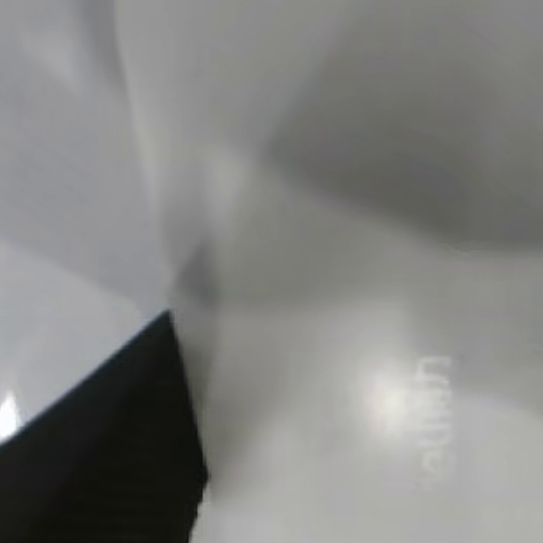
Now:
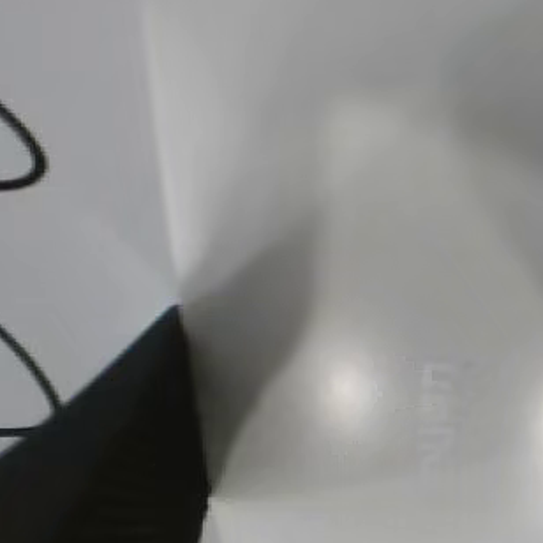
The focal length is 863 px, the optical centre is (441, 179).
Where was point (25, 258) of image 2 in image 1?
out of view
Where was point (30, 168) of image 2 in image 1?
out of view
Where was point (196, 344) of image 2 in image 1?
on the gripper
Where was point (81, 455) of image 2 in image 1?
on the gripper
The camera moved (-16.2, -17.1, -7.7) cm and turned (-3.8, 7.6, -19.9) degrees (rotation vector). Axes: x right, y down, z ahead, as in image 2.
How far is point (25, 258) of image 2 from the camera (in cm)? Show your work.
In image 1: out of view, so can't triangulate
Depth: about 13.4 cm
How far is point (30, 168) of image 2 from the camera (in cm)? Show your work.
In image 1: out of view, so can't triangulate
Depth: about 12.6 cm
